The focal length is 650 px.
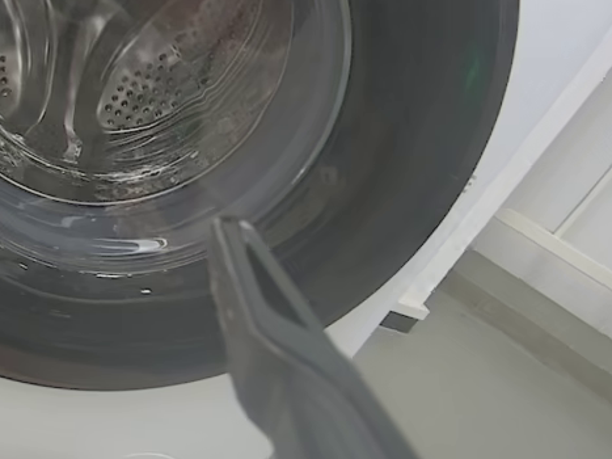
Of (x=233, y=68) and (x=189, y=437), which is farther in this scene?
(x=189, y=437)

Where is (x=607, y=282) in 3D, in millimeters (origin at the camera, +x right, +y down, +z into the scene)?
(726, 129, 1905)

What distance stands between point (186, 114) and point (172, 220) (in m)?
0.09

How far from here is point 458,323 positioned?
174.1 centimetres

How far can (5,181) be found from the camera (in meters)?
0.47

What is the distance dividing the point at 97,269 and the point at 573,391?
1.51 m

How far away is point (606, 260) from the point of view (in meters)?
1.93

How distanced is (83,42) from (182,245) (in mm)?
182

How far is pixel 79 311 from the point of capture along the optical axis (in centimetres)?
48.0

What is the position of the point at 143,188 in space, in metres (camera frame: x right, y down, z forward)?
(-0.133, -0.035, 0.531)

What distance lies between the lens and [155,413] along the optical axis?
60.5 cm

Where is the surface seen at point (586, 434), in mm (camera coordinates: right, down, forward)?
(571, 433, 1606)

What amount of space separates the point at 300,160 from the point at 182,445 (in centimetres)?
31.9

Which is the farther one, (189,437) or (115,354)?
(189,437)

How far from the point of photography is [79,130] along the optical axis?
480 mm

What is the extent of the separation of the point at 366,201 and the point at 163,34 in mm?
192

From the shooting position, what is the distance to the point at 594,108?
5.969ft

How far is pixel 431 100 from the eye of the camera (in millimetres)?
471

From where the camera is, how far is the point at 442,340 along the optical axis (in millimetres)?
1615

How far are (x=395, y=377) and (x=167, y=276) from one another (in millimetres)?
923

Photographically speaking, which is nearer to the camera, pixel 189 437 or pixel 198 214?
pixel 198 214
